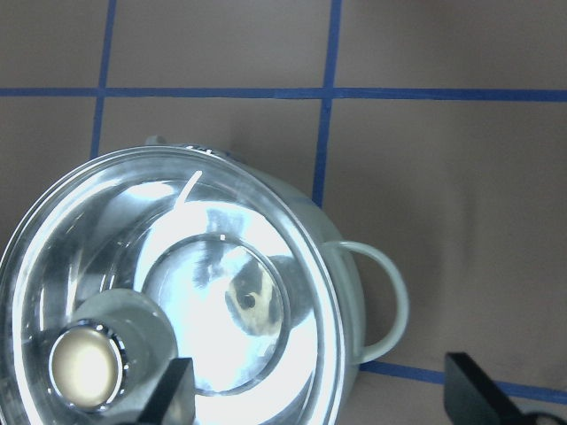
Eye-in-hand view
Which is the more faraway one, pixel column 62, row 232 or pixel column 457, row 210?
Pixel column 457, row 210
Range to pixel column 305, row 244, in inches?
9.4 inches
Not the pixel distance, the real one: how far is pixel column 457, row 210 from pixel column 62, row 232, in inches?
12.1 inches
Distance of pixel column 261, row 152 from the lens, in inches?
15.2 inches
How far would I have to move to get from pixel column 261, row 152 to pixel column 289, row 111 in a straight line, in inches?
1.8 inches
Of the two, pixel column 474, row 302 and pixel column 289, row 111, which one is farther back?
Pixel column 289, row 111
